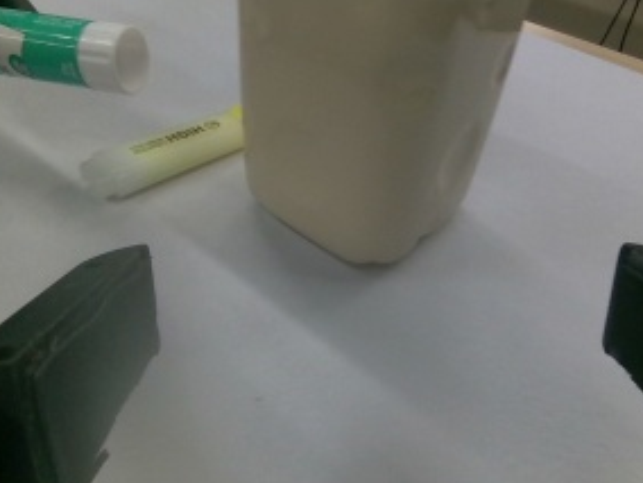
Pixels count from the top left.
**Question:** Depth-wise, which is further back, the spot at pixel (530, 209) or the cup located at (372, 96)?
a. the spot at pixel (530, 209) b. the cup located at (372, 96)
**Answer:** a.

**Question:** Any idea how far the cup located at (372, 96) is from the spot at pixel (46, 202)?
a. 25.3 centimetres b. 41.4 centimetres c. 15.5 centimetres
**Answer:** c.

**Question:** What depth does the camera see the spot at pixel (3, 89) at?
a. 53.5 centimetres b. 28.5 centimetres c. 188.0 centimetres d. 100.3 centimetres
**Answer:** b.

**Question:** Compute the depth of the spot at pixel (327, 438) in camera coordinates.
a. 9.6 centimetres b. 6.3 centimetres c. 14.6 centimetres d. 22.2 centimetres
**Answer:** c.

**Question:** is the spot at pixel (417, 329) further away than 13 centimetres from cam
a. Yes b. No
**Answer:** a.

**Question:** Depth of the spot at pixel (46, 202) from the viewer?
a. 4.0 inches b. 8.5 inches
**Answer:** b.

